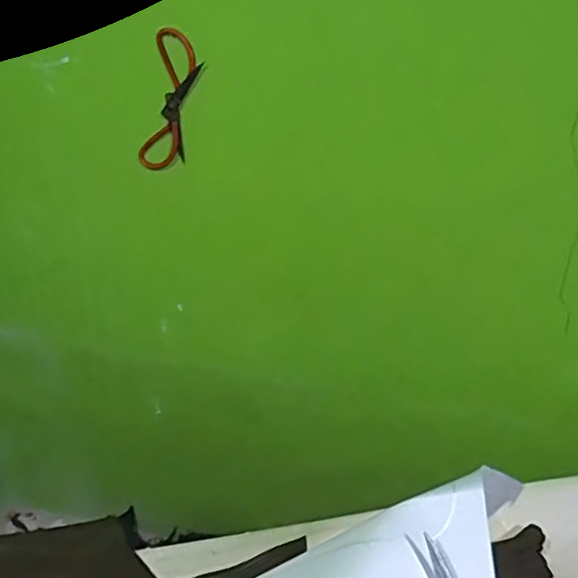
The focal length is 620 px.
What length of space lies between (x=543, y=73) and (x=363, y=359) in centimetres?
61.8

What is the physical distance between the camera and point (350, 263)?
44.82 inches

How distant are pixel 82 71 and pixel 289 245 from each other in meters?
0.436

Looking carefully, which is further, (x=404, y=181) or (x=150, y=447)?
(x=150, y=447)

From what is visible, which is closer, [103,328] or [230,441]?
[103,328]

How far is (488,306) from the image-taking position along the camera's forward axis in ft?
3.673

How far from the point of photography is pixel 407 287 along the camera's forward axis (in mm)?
1152

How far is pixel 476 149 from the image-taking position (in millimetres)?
981

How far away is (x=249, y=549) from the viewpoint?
803 millimetres

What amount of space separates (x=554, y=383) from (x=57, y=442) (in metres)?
1.071

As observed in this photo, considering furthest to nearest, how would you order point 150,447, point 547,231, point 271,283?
1. point 150,447
2. point 271,283
3. point 547,231

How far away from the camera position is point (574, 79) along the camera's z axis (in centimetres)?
85.2

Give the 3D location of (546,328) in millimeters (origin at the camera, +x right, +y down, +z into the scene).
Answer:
(462, 70, 1103)

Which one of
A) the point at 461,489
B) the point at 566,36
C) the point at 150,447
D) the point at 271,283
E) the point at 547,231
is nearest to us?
the point at 461,489

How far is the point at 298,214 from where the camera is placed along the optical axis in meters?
1.086

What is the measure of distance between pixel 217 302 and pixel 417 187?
419 millimetres

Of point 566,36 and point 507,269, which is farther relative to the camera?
point 507,269

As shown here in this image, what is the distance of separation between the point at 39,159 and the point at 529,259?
32.73 inches

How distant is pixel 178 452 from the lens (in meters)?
1.421

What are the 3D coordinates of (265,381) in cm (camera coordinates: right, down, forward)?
(-4.9, 19.4, 128.6)

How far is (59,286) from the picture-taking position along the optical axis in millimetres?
1146

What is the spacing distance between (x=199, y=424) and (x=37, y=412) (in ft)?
1.162

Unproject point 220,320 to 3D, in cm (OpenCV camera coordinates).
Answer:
(-13.1, 6.2, 118.5)
